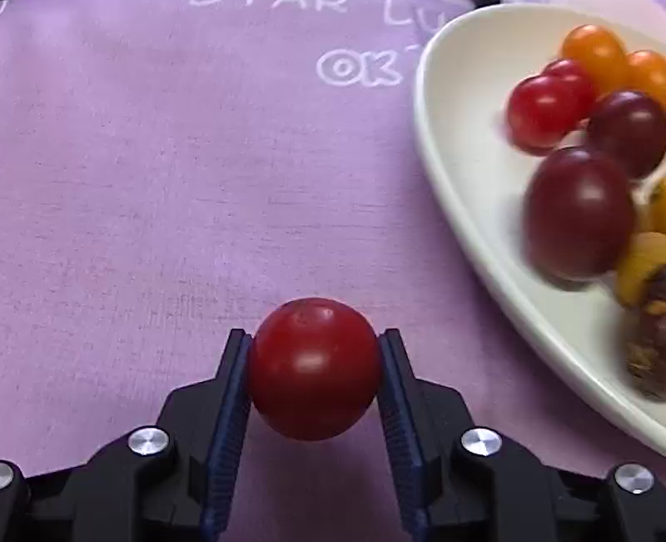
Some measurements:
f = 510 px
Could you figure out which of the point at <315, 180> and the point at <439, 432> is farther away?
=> The point at <315, 180>.
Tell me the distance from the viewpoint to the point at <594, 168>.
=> 140 millimetres.
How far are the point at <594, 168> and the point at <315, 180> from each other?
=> 98 millimetres.
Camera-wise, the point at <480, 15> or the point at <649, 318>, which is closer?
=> The point at <649, 318>.
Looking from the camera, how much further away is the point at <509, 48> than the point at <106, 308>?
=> 73 millimetres.
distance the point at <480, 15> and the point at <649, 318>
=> 159 millimetres.
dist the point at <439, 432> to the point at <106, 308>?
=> 106 millimetres.
